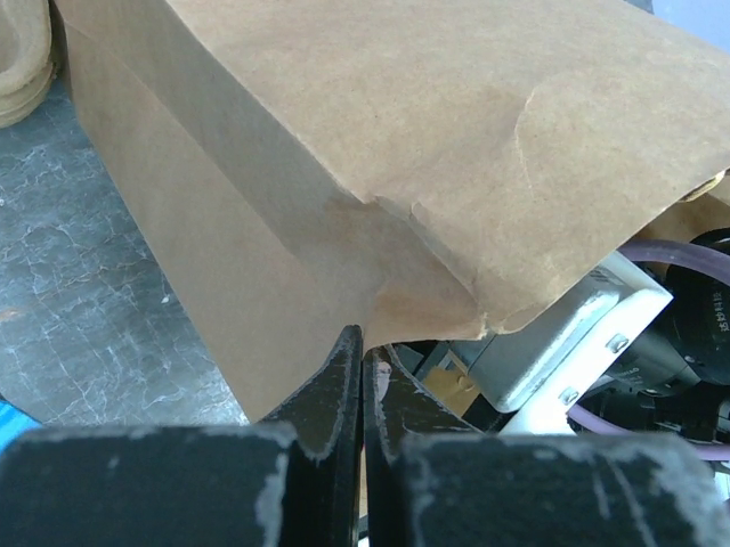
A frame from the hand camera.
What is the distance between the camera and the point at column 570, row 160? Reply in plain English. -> Seen from the camera, the point at column 570, row 160 lies at a depth of 0.122 meters.
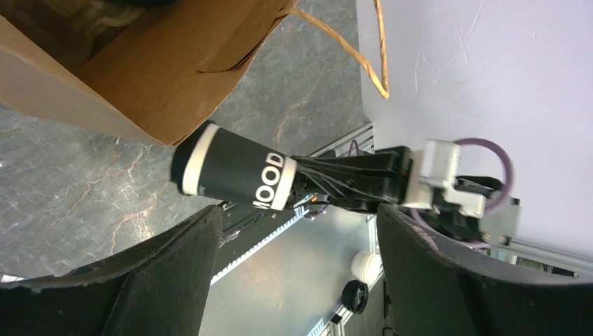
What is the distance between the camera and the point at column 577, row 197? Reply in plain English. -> Seen from the camera, the point at column 577, row 197 lies at a depth of 0.645 meters.
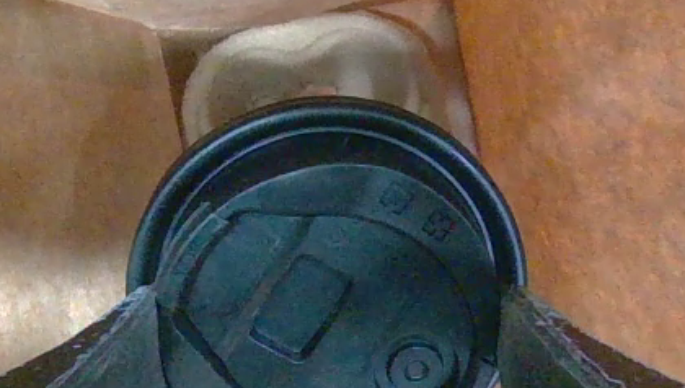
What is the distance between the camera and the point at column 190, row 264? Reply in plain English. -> Seen from the camera, the point at column 190, row 264 lies at a depth of 0.139 meters.
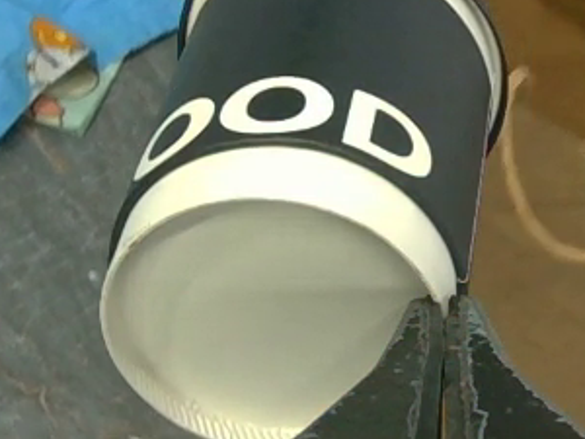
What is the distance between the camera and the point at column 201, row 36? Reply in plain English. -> Seen from the camera, the point at column 201, row 36 lies at a depth of 0.190 meters.
